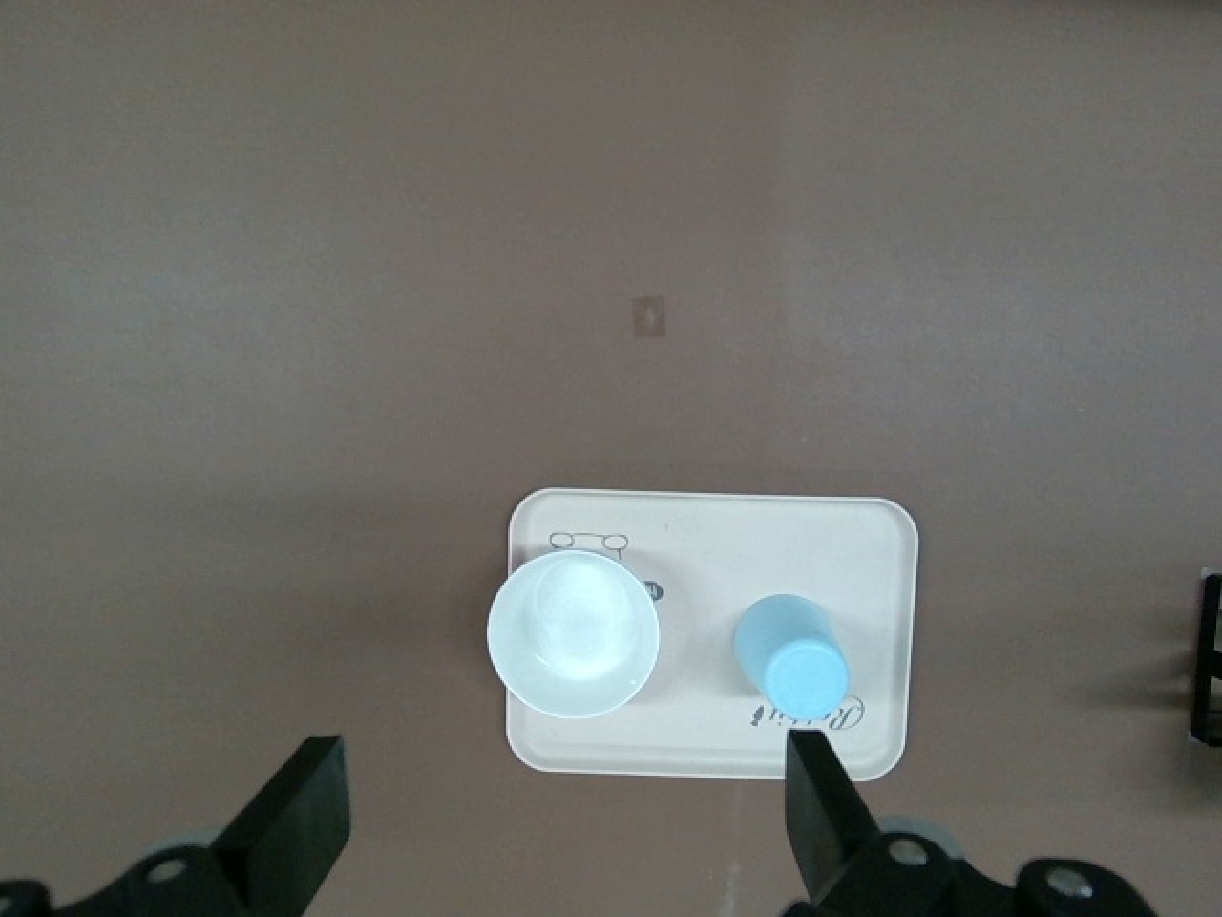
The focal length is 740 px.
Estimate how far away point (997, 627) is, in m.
0.563
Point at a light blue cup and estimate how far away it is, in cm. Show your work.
Pixel: (787, 648)
Edge pixels: (750, 675), (835, 641)
Apparent size = sqrt((835 - 750)^2 + (675 - 641)^2) = 92 px
Physical size: about 6.2 cm
Depth = focal length * physical size / apparent size = 740 * 6.2 / 92 = 49.9 cm
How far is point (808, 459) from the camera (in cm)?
55.4
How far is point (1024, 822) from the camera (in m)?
0.574
